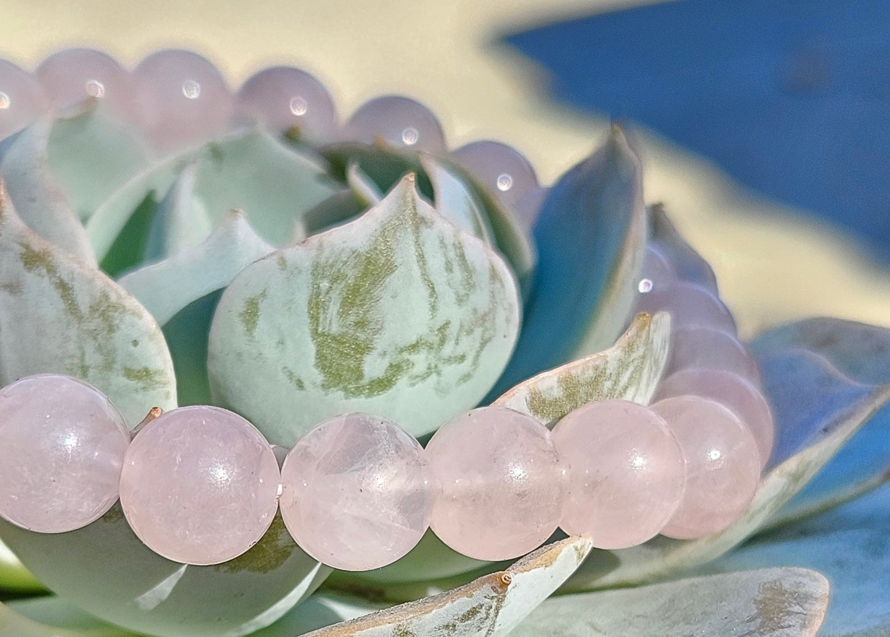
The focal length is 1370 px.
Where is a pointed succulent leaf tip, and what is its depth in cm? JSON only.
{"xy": [366, 325], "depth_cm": 7.6}
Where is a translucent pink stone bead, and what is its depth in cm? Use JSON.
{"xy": [198, 485], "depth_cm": 6.9}
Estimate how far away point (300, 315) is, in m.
0.075
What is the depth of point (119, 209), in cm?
9.0
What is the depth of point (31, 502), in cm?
6.9
